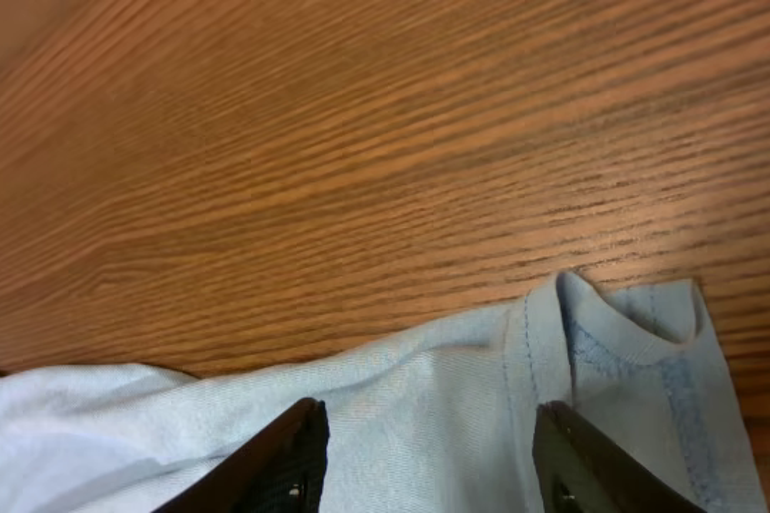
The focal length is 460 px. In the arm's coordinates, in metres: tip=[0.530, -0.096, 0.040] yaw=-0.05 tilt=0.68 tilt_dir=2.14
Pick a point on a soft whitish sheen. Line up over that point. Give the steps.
Soft whitish sheen: at (106, 435)
Going straight down, the gripper lands at: (495, 388)
Error right in the image ≈ -0.182 m
Error up in the image ≈ -0.036 m
Image right, in the arm's axes = (cos(yaw), sin(yaw)) = (cos(-0.05), sin(-0.05)) = (0.999, -0.050)
Image up, in the arm's axes = (-sin(yaw), cos(yaw)) = (0.050, 0.999)
Move = error right × image right + error up × image up = -0.182 × (0.999, -0.050) + (-0.036) × (0.050, 0.999) = (-0.184, -0.027) m
Target = tip + move = (0.530, -0.096) + (-0.184, -0.027) = (0.346, -0.123) m
Distance to move = √((-0.184)² + (-0.027)²) = 0.186 m
Lined up to begin with (within 0.02 m)? 0.186 ≥ 0.02, so no
